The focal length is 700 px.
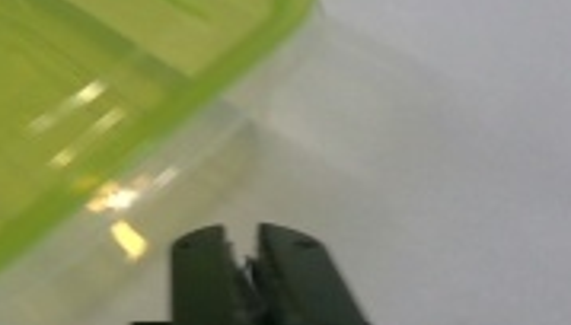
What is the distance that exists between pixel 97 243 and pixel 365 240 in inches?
2.62

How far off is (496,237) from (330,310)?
9.6cm

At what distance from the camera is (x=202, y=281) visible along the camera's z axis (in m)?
0.09

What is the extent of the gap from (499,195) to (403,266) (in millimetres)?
30

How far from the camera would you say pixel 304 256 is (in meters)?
0.10

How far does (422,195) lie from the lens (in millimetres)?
176

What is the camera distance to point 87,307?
0.525ft

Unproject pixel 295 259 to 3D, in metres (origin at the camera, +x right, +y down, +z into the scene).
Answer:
(0.001, 0.013, 0.096)

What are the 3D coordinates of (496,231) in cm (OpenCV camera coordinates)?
(4.8, 1.7, 16.9)

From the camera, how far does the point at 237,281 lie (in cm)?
9.2

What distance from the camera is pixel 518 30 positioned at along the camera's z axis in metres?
0.21

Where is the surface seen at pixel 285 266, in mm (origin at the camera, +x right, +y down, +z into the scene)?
(0, 14, 94)

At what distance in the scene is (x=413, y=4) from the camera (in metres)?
0.22

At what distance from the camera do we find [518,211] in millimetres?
172

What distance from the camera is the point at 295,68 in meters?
0.21

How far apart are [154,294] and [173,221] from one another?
21 millimetres
